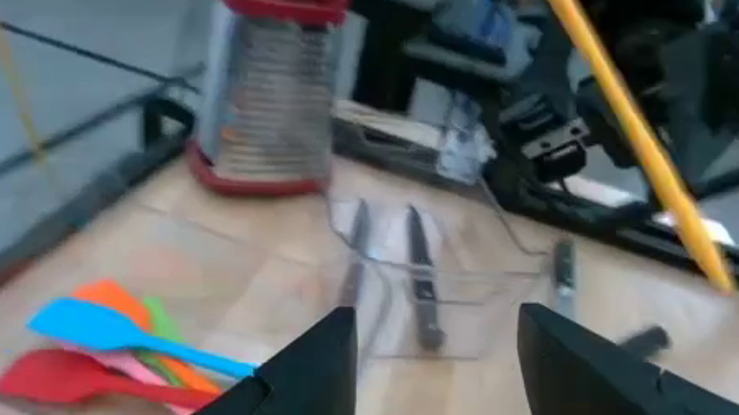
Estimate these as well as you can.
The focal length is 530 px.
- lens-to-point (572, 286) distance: 545 millimetres.
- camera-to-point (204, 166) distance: 564 millimetres.
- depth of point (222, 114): 530 millimetres.
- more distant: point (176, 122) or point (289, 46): Point (176, 122).
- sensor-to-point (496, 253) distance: 589 millimetres.
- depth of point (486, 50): 975 millimetres.
